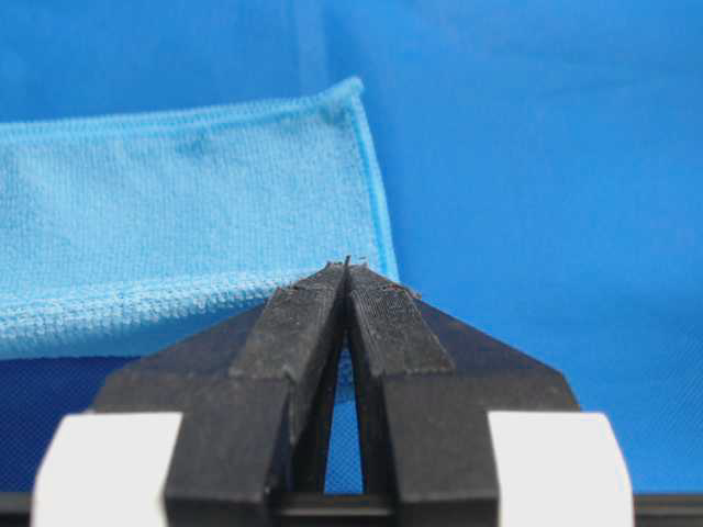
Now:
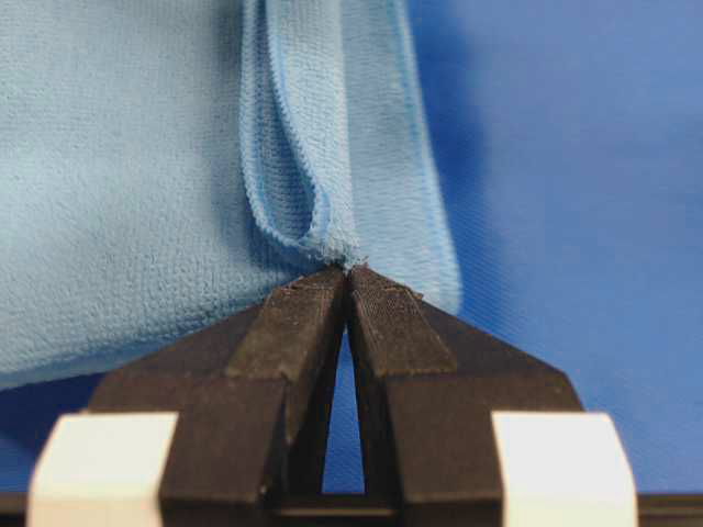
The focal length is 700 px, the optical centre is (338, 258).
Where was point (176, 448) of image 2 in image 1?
on the gripper
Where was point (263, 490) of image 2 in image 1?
on the gripper
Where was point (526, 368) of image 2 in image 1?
on the gripper
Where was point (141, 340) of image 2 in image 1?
out of view
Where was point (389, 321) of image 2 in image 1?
on the gripper
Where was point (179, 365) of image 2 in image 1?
on the gripper
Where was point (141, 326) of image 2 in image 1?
out of view
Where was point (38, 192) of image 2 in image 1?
out of view
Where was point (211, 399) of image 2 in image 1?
on the gripper
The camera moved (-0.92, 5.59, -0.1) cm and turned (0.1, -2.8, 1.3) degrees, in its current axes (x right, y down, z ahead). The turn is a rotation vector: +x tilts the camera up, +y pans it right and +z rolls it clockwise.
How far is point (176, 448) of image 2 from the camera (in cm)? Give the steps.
Same point in image 1: it moves with the camera, so can't triangulate
Estimated depth ≈ 7.7 cm
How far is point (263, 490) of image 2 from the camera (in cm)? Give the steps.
Same point in image 1: it moves with the camera, so can't triangulate
Estimated depth ≈ 7.7 cm
